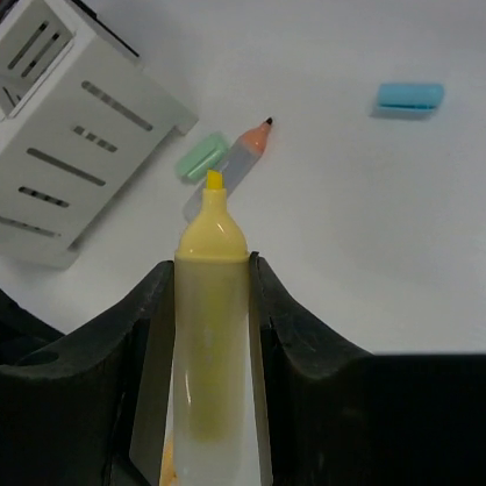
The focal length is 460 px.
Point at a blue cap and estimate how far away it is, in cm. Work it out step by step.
Pixel: (411, 101)
Opposite edges: (377, 99), (441, 101)
Span in the image = √((441 - 377)² + (101 - 99)²) = 64 px
Physical span ≈ 4.0 cm
Distance from the camera = focal length · physical span / span in the image = 460 · 4.0 / 64 = 28.8 cm
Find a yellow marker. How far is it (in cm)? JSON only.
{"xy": [212, 283], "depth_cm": 14.1}
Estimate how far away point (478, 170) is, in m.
0.287
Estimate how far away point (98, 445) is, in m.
0.062
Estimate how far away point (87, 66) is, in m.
0.308
